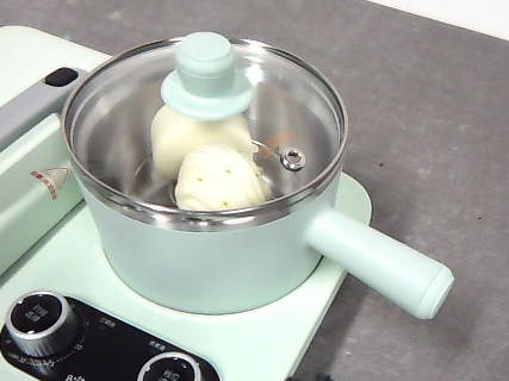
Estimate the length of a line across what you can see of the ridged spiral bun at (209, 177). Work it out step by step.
Physical size ≈ 5.0 cm
Opposite edges: (178, 177), (264, 177)
Size in pixels = 264 - 178 = 86 px
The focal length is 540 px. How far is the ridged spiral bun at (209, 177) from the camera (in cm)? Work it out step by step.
Distance = focal length * physical size / size in pixels = 540 * 5.0 / 86 = 31.4 cm
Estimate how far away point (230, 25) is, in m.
0.645
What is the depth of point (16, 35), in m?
0.437
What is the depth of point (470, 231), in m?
0.466
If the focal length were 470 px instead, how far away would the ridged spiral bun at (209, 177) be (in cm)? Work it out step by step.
Distance = focal length * physical size / size in pixels = 470 * 5.0 / 86 = 27.3 cm
